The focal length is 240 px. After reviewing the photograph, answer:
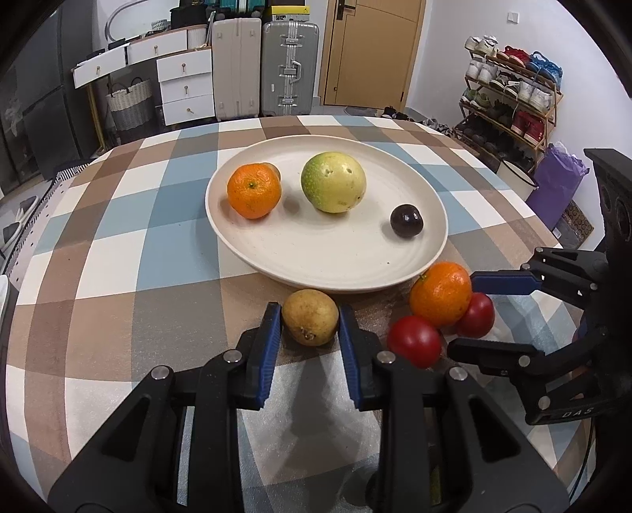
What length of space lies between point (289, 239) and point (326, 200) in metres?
0.045

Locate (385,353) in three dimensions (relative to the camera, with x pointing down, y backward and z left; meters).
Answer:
(0.038, -0.079, -0.027)

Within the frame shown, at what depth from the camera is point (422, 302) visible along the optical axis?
14.2 cm

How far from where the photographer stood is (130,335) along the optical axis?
13.2cm

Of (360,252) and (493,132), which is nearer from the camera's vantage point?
(360,252)

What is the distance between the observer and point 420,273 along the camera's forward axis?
0.155 m

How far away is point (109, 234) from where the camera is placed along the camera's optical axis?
0.191 metres

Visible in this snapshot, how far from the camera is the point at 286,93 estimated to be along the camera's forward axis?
1778 mm

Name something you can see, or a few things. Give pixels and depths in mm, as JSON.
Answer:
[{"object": "checked tablecloth", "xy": [119, 245], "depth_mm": 183}, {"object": "small brown pear", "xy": [311, 317], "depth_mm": 116}, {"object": "plate", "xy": [237, 253], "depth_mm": 151}]

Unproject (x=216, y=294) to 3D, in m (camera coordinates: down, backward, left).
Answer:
(0.034, -0.165, 0.068)

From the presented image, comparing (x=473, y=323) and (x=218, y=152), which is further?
(x=218, y=152)

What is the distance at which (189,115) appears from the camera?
64.63 inches

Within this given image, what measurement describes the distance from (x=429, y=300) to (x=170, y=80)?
2163 millimetres

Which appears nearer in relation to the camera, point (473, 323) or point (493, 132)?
point (473, 323)

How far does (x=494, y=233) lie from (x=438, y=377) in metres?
0.273

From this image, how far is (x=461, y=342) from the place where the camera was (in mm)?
117

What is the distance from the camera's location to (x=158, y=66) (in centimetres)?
119.3

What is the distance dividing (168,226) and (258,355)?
7.19 inches
